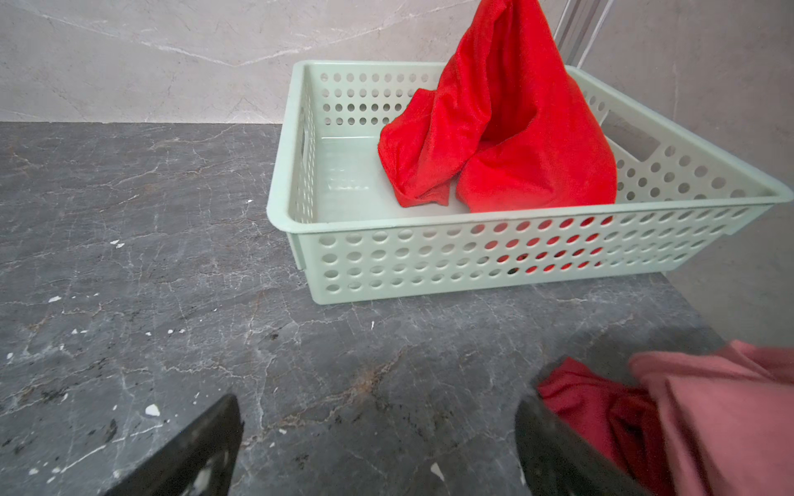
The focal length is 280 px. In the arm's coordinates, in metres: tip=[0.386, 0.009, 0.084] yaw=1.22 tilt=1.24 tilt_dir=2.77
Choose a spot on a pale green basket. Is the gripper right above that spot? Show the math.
Pale green basket: pixel (370, 249)
Where the gripper would land: (369, 455)
Error right in the image ≈ -0.003 m
Error up in the image ≈ 0.084 m
Image right, in the arm's axes = (cos(yaw), sin(yaw)) = (cos(1.22), sin(1.22)) = (0.344, 0.939)
Image up, in the arm's axes = (-sin(yaw), cos(yaw)) = (-0.939, 0.344)
Move = error right × image right + error up × image up = -0.003 × (0.344, 0.939) + 0.084 × (-0.939, 0.344) = (-0.080, 0.026) m
Goal = tip + move = (0.386, 0.009) + (-0.080, 0.026) = (0.306, 0.035) m
Length of the move = √((-0.080)² + 0.026²) = 0.084 m
Lined up (within 0.02 m)? 0.084 ≥ 0.02, so no
